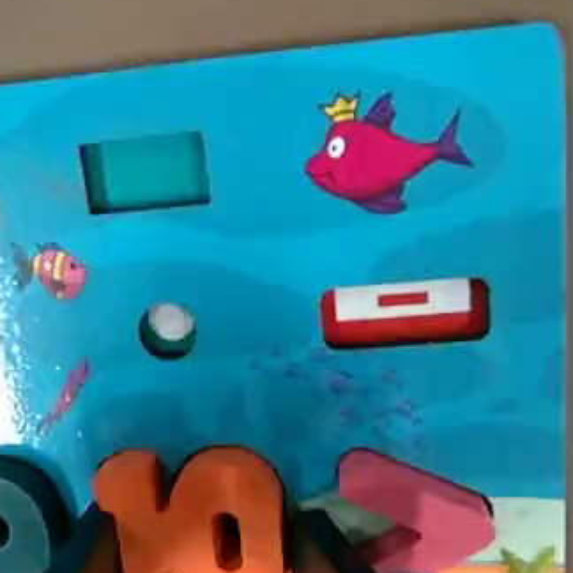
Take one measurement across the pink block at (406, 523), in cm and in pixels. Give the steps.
Actual size ~ 3.0 cm
Opposite edges: (346, 500), (476, 551)
Size in the image = sqrt((476 - 346)**2 + (551 - 500)**2) = 140 px
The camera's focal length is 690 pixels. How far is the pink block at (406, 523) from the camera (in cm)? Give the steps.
Distance = focal length * actual size / size in the image = 690 * 3.0 / 140 = 14.8 cm
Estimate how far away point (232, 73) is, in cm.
13.4
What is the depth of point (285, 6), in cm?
13.3
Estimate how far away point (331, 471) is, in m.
0.15
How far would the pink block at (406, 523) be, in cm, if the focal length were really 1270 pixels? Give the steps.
Distance = focal length * actual size / size in the image = 1270 * 3.0 / 140 = 27.2 cm
